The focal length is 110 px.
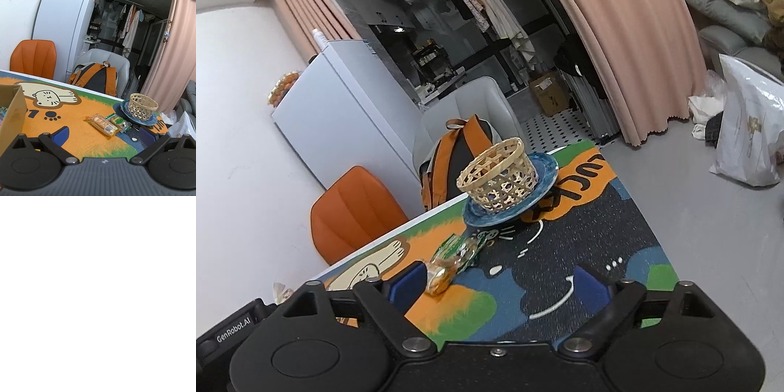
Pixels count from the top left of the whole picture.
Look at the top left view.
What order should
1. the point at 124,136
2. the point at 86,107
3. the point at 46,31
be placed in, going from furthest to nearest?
the point at 46,31, the point at 86,107, the point at 124,136

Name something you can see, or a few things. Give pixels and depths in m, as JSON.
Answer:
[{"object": "orange biscuit pack", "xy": [102, 125], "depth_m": 0.312}, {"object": "woven basket", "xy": [142, 106], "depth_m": 0.344}]

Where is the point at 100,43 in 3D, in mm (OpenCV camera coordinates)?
(56, -1524, 2863)

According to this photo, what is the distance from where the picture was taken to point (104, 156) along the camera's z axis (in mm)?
247

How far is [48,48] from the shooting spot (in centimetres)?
89.4

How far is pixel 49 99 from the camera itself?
1.284 ft

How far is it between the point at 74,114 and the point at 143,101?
28.6cm

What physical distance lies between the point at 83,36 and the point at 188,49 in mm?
1522

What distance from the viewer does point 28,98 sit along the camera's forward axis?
0.360 meters

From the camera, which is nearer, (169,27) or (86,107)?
(86,107)

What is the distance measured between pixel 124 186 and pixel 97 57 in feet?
3.068

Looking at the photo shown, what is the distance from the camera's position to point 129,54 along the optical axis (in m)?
2.929

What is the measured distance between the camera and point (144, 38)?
2659 millimetres

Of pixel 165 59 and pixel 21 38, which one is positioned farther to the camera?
pixel 165 59

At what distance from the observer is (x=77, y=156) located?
23.0 cm

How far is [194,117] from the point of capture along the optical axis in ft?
4.131

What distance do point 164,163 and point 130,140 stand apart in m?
0.284

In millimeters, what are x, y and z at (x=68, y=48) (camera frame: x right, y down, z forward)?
(-288, -475, 980)
